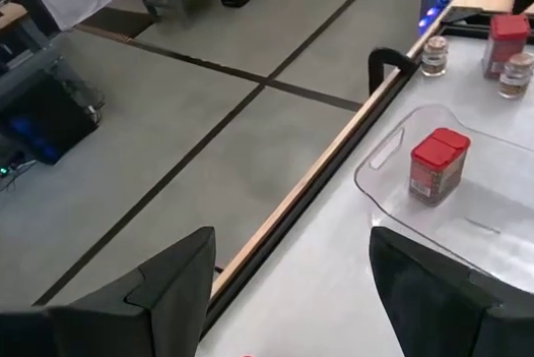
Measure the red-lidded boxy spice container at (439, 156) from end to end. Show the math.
Physical span ≈ 10.5 cm
Endpoints: (426, 202), (446, 128)
Span in pixels = √((446 - 426)² + (202 - 128)²) = 77 px
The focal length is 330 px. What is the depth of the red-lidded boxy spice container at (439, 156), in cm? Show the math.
Depth = focal length × physical span / span in pixels = 330 × 10.5 / 77 = 45.0 cm
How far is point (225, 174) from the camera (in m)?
1.90
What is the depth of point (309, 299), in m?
0.44
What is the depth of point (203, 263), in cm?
8.7
